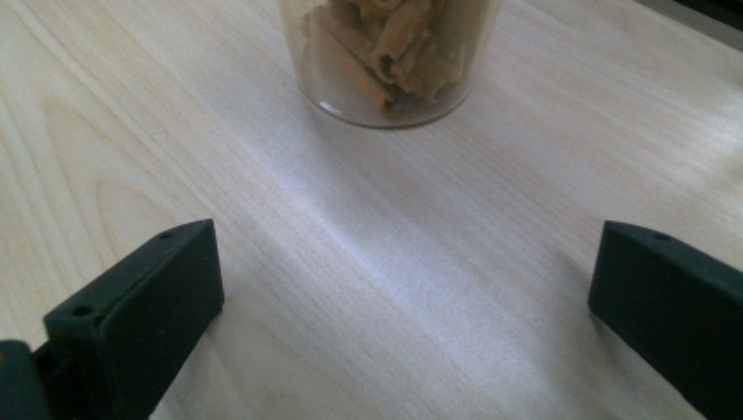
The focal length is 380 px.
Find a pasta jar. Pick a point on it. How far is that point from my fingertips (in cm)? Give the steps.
Where the fingertips would meet: at (401, 231), depth: about 11.2 cm
Pasta jar: at (386, 53), depth: about 9.9 cm
Ahead = object depth - fingertip depth = 9.9 - 11.2 = -1.3 cm
Right of the fingertips: about -0.5 cm
Down from the fingertips: about -4.7 cm
Total distance = sqrt(ahead^2 + right^2 + down^2) = sqrt((-1.3)^2 + (-0.5)^2 + (-4.7)^2) = 4.9 cm
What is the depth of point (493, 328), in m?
0.093
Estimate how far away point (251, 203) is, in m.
0.109
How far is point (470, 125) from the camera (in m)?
0.122
